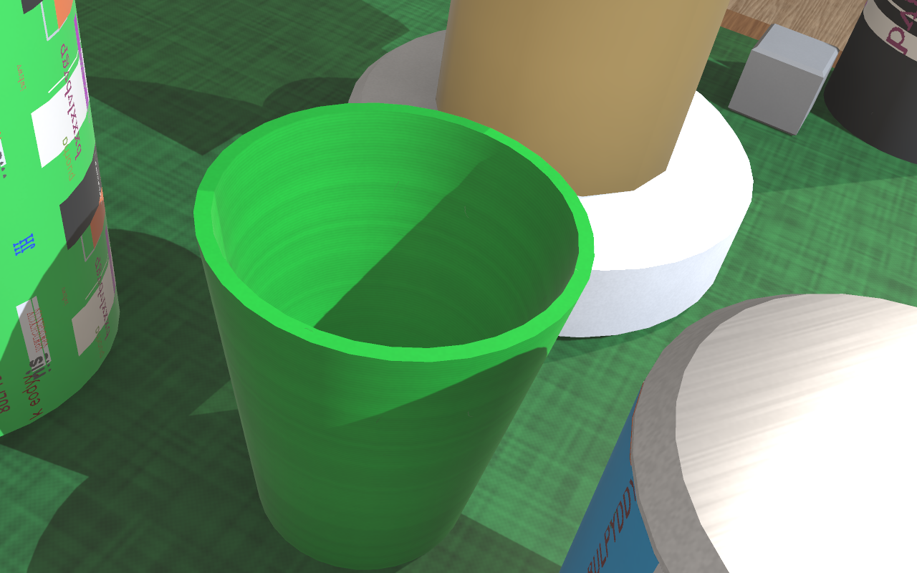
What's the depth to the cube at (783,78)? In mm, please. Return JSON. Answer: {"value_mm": 369}
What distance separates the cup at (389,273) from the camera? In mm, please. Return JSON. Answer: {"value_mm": 220}
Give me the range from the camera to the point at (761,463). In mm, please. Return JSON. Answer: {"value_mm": 107}
